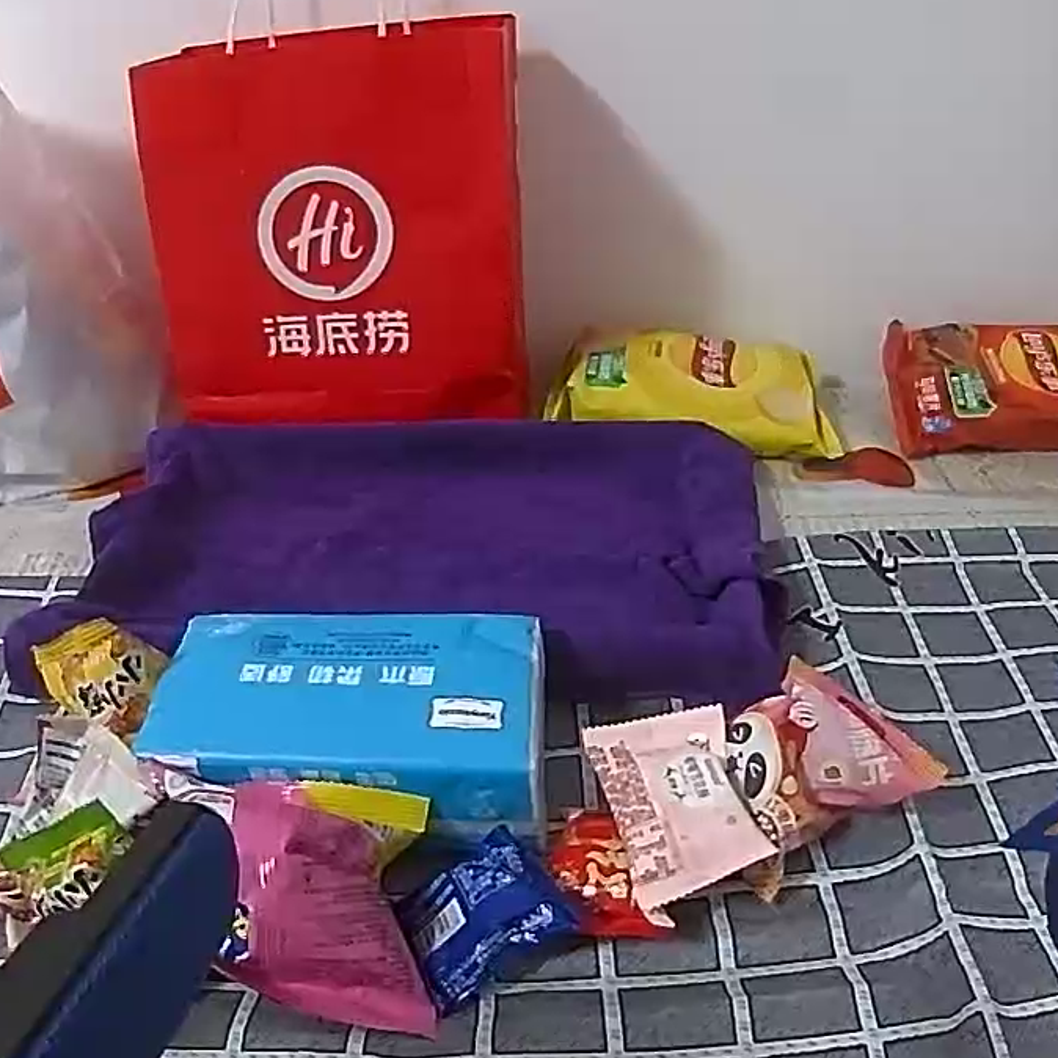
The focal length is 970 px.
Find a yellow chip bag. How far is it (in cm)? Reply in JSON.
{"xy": [758, 396], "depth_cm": 62.4}
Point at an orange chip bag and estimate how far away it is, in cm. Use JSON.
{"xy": [958, 382], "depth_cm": 64.5}
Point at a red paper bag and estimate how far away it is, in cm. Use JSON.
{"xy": [330, 182], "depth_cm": 51.2}
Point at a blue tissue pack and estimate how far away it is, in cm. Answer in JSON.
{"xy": [391, 700], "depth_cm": 34.5}
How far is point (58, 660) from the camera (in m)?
0.353
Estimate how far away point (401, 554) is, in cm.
51.7
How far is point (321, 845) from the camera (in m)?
0.291
